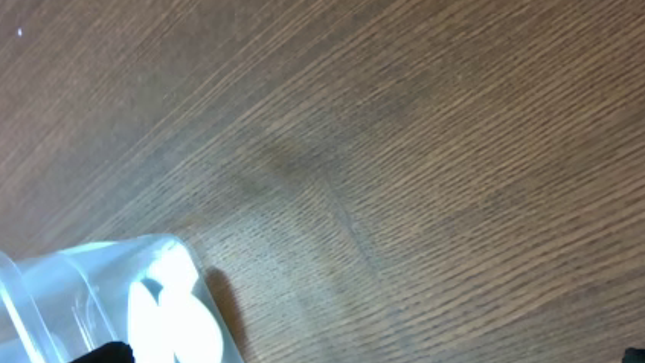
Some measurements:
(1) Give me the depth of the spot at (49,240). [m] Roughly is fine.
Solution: 0.34 m
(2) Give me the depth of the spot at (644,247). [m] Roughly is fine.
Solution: 0.17 m
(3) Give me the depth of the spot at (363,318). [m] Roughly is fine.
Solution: 0.24 m
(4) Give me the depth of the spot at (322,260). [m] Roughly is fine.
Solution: 0.24 m
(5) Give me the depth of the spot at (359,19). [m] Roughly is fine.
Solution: 0.22 m
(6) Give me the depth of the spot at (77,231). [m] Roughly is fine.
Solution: 0.32 m
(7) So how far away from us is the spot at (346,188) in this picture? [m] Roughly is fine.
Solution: 0.23 m
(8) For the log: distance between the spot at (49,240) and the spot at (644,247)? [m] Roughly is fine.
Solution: 0.34 m
